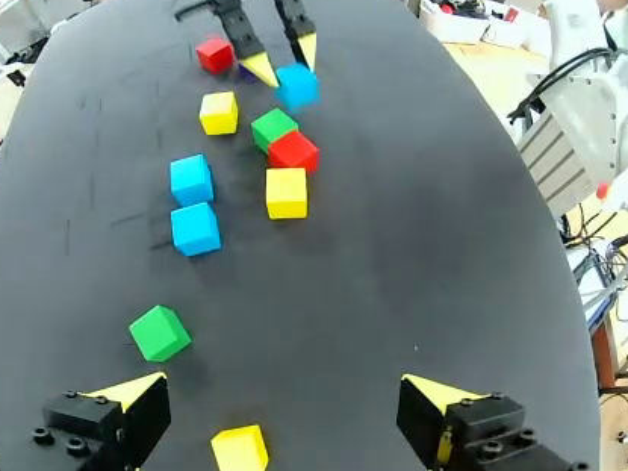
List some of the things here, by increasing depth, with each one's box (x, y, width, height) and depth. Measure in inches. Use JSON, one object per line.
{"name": "green cube", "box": [129, 306, 63, 56], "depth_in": 8.3}
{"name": "blue cube", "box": [171, 203, 50, 54], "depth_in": 9.1}
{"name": "yellow cube", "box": [265, 168, 42, 52], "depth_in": 9.3}
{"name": "blue cube", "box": [169, 154, 44, 53], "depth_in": 9.7}
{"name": "red cube", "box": [268, 130, 51, 43], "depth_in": 9.7}
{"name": "blue cube", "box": [277, 64, 42, 48], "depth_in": 9.9}
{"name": "green cube", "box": [251, 109, 47, 45], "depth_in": 10.1}
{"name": "yellow cube", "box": [200, 91, 39, 44], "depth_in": 10.5}
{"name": "red cube", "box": [195, 38, 40, 36], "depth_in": 11.9}

